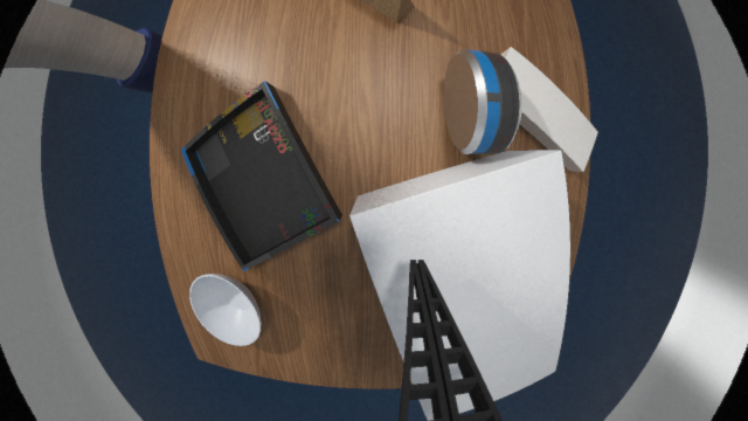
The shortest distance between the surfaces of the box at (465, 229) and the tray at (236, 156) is 20 mm.
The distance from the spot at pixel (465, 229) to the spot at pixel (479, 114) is 76 mm.
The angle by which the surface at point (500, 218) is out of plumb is 90 degrees.
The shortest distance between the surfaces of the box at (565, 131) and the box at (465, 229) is 33 mm.
